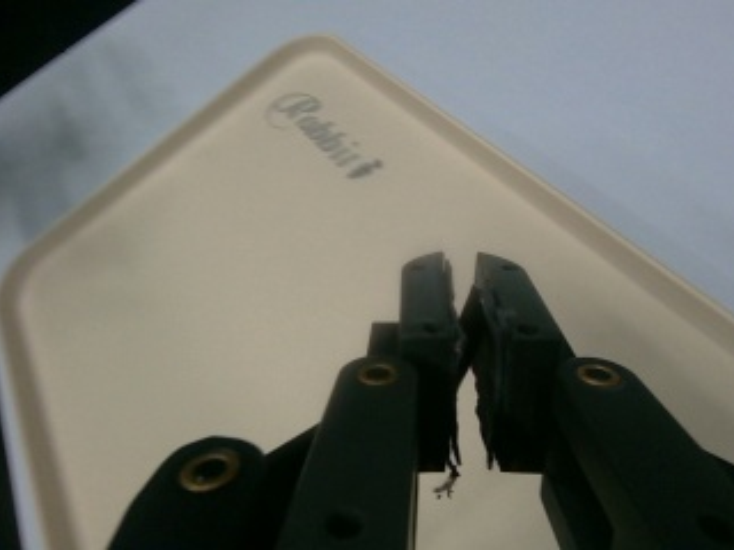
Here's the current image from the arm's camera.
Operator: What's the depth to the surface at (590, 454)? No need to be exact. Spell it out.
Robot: six centimetres
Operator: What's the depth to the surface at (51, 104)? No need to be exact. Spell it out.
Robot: forty-four centimetres
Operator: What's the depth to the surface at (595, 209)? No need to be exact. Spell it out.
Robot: twenty-two centimetres
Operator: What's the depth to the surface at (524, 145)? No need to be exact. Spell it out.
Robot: twenty-five centimetres
